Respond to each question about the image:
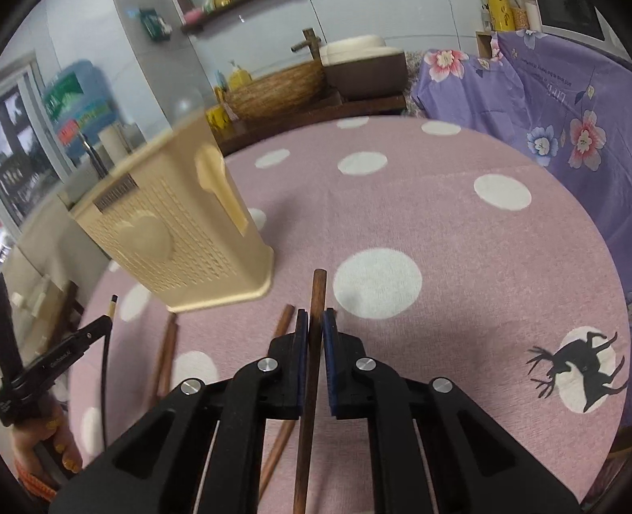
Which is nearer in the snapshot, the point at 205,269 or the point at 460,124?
the point at 205,269

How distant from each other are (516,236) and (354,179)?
0.20 metres

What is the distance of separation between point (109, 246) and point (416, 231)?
0.28 m

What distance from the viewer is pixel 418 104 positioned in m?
0.54

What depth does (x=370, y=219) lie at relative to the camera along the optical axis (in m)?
0.24

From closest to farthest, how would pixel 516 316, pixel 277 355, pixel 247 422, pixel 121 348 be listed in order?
1. pixel 247 422
2. pixel 277 355
3. pixel 516 316
4. pixel 121 348

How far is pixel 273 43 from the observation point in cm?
77.6

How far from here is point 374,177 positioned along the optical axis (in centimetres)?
29.4

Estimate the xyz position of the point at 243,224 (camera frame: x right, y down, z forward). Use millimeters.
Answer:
(-60, -27, 200)

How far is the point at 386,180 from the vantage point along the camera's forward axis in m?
0.28

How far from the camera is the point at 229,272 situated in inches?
7.73

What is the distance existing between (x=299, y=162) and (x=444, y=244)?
0.916 feet

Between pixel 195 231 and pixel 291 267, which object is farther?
pixel 291 267

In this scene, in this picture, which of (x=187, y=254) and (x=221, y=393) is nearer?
(x=221, y=393)

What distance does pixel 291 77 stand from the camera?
59.0cm

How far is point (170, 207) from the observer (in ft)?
0.47

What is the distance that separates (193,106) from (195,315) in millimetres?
1016

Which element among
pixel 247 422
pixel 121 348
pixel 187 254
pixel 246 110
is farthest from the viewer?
pixel 246 110

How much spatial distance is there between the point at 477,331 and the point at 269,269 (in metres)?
0.18

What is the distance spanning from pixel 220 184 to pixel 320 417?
17.6 cm

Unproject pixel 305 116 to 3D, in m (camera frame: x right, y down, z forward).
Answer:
(-0.028, -0.399, 0.627)

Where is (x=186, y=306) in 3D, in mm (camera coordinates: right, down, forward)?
(-136, 52, 233)

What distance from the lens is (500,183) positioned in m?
0.22
